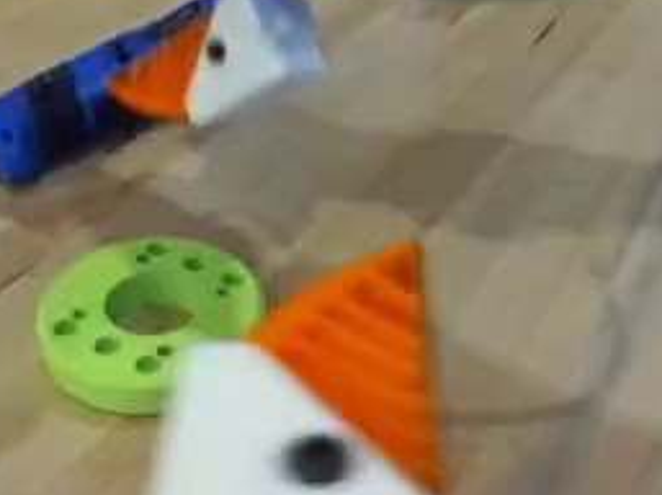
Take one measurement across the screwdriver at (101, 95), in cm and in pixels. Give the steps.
True size ≈ 4.9 cm
Endpoints: (81, 52), (123, 140)
Apparent size = √((123 − 81)² + (140 − 52)²) = 98 px
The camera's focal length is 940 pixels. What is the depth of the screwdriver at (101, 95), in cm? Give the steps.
Distance = focal length × true size / apparent size = 940 × 4.9 / 98 = 47.0 cm
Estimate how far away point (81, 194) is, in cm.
45.8
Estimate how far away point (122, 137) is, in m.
0.500
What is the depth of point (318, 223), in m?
0.460
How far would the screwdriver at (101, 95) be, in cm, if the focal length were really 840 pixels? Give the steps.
Distance = focal length × true size / apparent size = 840 × 4.9 / 98 = 42.0 cm
